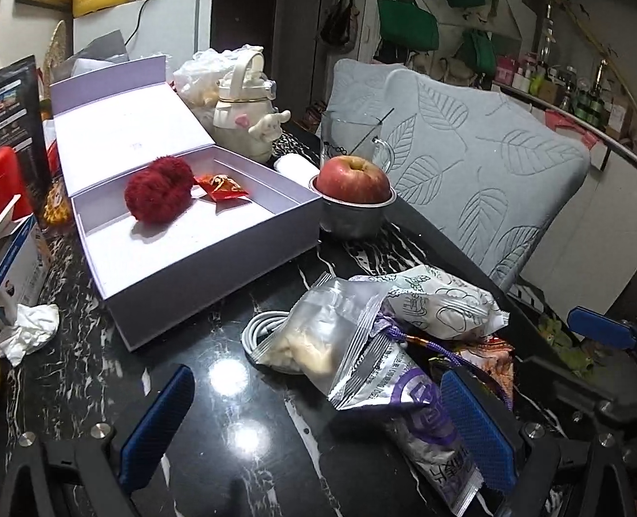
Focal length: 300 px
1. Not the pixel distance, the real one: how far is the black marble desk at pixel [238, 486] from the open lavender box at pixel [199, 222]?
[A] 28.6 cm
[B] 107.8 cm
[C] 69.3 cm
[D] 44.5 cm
A
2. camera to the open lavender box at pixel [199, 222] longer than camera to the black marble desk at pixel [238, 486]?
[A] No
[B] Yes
B
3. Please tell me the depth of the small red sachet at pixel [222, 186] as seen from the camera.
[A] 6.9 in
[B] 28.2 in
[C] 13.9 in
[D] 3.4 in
C
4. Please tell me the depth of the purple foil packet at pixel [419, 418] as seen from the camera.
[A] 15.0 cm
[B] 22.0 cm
A
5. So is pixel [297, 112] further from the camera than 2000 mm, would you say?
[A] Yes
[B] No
A
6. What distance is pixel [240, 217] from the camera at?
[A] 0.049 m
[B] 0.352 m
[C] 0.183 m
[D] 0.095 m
B
